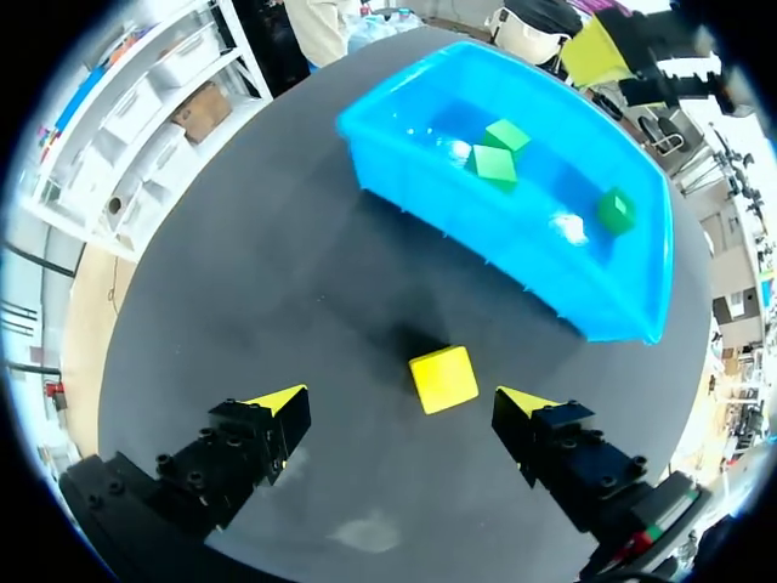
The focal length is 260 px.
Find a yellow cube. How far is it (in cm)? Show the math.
Position in the image: (443, 375)
Edge pixels: (416, 388), (472, 370)
Span in pixels = √((472 − 416)² + (388 − 370)²) = 59 px
Real span ≈ 3.1 cm
Distance = focal length × real span ÷ span in pixels = 260 × 3.1 ÷ 59 = 13.7 cm
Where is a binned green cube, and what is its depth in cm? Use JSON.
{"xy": [503, 134], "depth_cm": 15.8}
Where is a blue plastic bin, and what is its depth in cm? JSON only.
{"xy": [410, 132], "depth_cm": 18.1}
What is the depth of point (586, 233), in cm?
17.9
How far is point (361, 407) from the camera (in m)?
0.157
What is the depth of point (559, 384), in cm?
15.9
